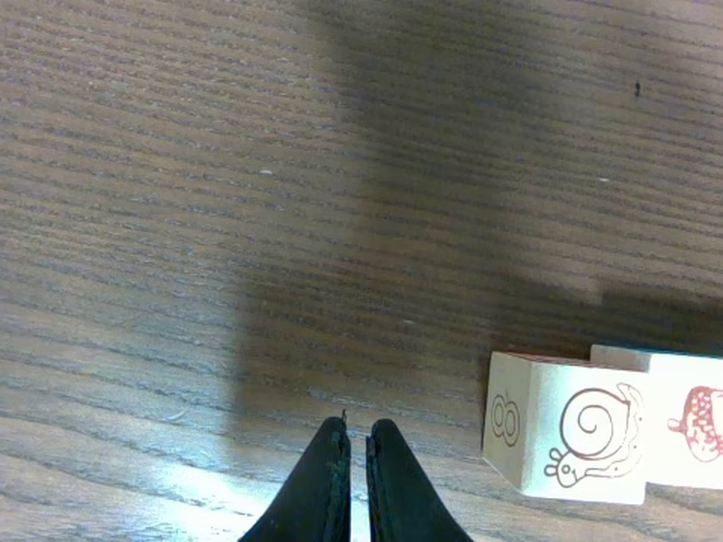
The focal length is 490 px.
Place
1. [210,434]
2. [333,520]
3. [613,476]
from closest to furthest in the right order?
[333,520], [613,476], [210,434]

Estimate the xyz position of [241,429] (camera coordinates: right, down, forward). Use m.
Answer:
(-0.033, 0.043, 0.133)

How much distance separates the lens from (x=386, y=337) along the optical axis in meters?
0.139

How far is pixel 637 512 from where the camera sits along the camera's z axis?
0.473 ft

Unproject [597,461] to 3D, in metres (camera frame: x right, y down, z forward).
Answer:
(0.054, 0.044, 0.112)

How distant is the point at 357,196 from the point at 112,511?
0.354 ft

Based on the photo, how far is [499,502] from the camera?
0.140 m

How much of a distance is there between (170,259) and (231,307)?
0.021 m

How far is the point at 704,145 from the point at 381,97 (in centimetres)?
10.4

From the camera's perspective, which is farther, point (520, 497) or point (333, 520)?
point (520, 497)

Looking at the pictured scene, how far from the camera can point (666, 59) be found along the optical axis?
6.09 inches

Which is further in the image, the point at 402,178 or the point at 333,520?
the point at 402,178

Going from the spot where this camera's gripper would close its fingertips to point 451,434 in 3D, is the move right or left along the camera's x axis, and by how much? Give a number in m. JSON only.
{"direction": "right", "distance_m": 0.027}

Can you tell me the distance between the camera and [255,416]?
0.134m

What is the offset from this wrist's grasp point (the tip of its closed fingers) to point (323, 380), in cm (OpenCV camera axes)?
(-0.9, -0.4, 4.1)

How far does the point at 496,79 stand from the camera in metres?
0.148

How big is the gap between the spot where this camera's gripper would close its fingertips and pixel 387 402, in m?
0.044

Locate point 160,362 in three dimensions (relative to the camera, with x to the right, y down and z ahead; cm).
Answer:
(-5.5, 2.5, 13.2)

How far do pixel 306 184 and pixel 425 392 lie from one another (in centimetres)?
6.8

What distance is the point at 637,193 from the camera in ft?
0.494

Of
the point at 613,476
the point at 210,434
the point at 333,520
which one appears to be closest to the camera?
the point at 333,520

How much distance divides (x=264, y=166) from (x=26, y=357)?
82 millimetres

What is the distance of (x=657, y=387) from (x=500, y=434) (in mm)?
39

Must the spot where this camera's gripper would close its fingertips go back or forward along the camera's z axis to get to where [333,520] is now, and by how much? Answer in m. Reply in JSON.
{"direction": "back", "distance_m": 0.027}

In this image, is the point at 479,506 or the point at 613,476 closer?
the point at 613,476

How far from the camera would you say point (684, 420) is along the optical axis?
0.115 meters

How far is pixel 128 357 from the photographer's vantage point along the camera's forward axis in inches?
5.16
